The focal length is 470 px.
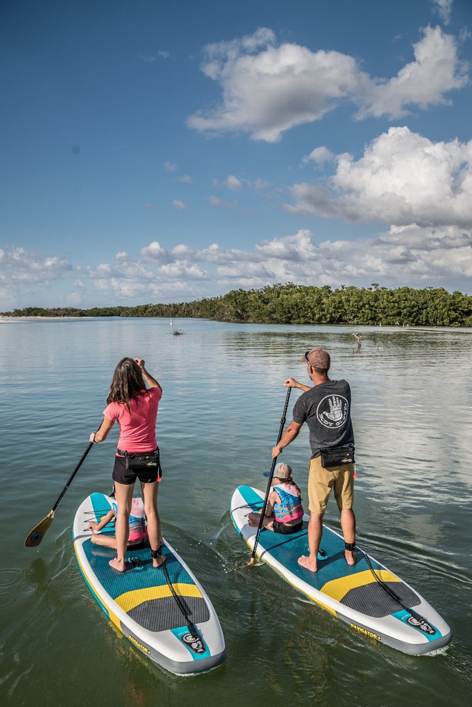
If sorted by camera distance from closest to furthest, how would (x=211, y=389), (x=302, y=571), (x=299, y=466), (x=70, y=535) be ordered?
(x=302, y=571) → (x=70, y=535) → (x=299, y=466) → (x=211, y=389)

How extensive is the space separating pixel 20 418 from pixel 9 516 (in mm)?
9135

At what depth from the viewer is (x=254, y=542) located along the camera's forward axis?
291 inches

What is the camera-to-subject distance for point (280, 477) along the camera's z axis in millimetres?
7630

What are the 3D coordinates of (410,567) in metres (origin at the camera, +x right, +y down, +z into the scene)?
(2.64, 3.25, 7.10)

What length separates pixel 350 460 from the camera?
20.5ft

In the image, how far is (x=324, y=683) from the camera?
4.85 metres

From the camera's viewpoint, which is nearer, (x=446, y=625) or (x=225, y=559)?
(x=446, y=625)

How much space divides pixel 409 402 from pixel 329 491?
15901mm

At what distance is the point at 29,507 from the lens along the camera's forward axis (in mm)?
9463

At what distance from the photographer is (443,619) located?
552 centimetres

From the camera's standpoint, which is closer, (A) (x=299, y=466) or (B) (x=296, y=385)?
(B) (x=296, y=385)

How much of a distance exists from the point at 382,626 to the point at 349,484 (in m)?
1.69

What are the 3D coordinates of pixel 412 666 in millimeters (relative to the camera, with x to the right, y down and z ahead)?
(1921, 3419, 5083)

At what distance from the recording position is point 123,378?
5.85m

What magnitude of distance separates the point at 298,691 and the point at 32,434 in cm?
1270

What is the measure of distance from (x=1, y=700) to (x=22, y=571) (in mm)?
2513

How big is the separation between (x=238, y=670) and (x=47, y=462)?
29.0ft

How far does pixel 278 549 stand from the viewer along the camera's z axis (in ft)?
23.6

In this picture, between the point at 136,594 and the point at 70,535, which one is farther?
the point at 70,535

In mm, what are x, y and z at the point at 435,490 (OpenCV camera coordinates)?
(4442, 3062, 10490)

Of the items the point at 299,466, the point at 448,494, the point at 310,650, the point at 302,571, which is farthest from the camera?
the point at 299,466

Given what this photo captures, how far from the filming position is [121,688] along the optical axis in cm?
483
